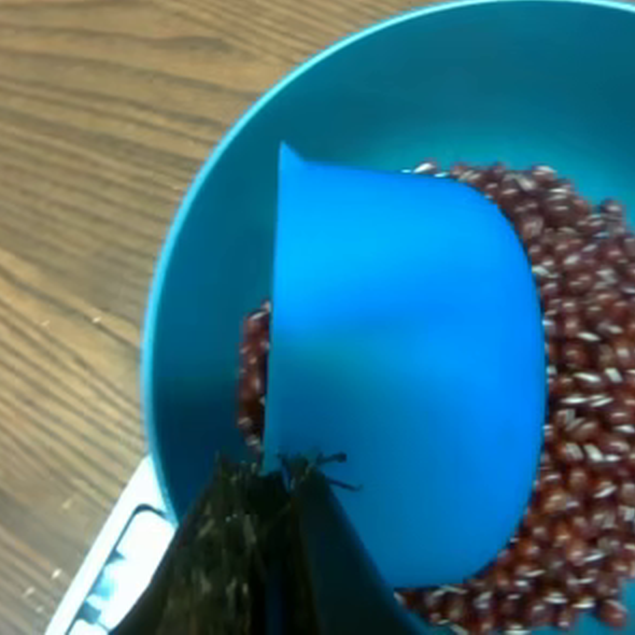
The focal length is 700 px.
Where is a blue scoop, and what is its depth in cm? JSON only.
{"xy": [407, 334], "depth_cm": 10.6}
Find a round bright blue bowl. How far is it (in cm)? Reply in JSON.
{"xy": [584, 85], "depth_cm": 18.0}
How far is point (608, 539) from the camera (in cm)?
17.5
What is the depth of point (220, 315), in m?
0.184
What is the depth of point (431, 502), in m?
0.106
